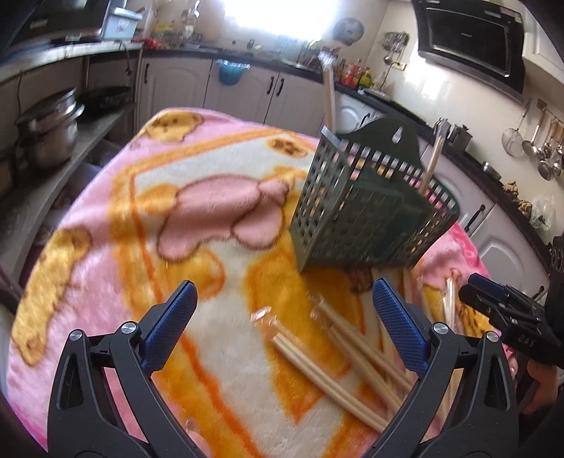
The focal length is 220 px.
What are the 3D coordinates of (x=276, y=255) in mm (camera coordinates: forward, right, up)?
(219, -5, -31)

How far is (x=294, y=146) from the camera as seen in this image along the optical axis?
45.7cm

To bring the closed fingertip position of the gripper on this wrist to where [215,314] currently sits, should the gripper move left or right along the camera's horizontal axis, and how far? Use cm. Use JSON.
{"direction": "left", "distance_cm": 5.2}

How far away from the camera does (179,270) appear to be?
174mm

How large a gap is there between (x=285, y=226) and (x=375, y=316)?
0.144m

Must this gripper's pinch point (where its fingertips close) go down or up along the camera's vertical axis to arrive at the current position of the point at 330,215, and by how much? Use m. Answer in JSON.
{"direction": "up", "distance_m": 0.042}

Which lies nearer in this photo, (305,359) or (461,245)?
(305,359)

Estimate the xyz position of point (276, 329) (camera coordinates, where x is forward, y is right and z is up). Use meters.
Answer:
(0.161, -0.004, -0.085)

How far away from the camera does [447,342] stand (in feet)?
0.174

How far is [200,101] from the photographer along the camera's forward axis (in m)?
1.069

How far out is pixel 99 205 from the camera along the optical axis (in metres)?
0.183

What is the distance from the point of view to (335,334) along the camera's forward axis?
0.167 meters

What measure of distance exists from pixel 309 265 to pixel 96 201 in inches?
10.19

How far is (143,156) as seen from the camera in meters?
0.278

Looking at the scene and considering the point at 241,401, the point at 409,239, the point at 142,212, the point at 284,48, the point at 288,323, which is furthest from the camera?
the point at 284,48

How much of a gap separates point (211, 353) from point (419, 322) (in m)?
0.135

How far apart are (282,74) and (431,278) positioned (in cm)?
131.3

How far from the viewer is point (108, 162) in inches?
25.95

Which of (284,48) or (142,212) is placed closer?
(142,212)

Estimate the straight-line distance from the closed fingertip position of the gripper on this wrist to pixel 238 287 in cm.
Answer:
6.5

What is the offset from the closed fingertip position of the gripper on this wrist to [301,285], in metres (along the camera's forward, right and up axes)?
(0.069, 0.019, -0.023)

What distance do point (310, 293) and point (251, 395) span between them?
10.8cm

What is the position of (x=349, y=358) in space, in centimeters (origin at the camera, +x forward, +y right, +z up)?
(15.4, 5.8, -11.5)

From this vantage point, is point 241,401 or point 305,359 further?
point 305,359

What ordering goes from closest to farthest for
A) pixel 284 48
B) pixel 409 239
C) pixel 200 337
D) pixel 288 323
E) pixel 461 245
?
pixel 200 337, pixel 288 323, pixel 409 239, pixel 461 245, pixel 284 48

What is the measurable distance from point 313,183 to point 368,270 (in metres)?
0.124

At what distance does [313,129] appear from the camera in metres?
1.440
